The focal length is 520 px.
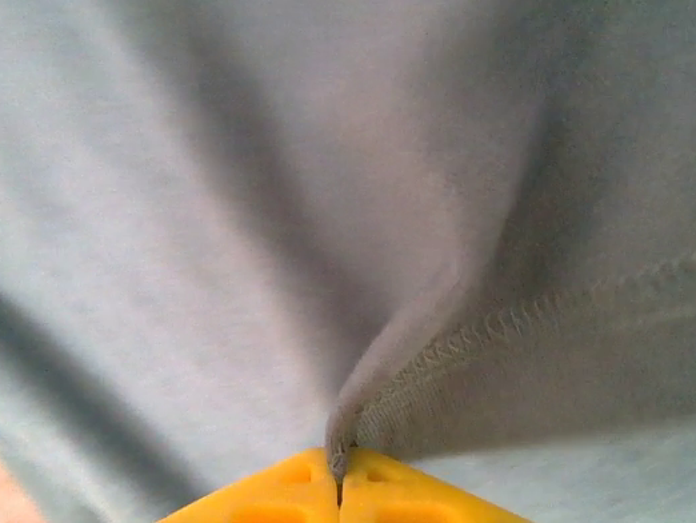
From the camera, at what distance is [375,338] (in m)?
0.103

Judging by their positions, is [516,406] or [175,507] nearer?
[516,406]

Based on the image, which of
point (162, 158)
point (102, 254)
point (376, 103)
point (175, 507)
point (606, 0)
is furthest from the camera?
point (175, 507)

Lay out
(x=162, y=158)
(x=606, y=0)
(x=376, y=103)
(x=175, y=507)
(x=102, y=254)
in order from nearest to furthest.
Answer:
1. (x=606, y=0)
2. (x=376, y=103)
3. (x=162, y=158)
4. (x=102, y=254)
5. (x=175, y=507)

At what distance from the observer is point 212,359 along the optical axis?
13.8cm

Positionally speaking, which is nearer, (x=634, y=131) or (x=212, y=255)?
(x=634, y=131)

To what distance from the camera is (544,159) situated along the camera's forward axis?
72 mm

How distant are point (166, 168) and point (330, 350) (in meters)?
0.052

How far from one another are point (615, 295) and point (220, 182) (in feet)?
0.243

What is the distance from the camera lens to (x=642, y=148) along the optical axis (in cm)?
6.5

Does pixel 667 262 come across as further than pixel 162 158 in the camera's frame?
No

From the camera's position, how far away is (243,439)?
150 millimetres

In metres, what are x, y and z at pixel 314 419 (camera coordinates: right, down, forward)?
(-0.008, 0.039, 0.127)

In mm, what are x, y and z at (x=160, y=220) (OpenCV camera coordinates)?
(-44, -9, 121)

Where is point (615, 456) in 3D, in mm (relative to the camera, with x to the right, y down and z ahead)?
(46, 34, 88)

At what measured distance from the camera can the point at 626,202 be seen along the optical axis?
0.228 feet

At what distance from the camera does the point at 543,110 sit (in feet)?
0.227

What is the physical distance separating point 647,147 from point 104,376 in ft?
0.538

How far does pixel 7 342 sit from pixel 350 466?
153 millimetres

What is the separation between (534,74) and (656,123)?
1.6 cm

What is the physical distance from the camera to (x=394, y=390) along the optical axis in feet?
0.321

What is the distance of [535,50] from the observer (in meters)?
0.066
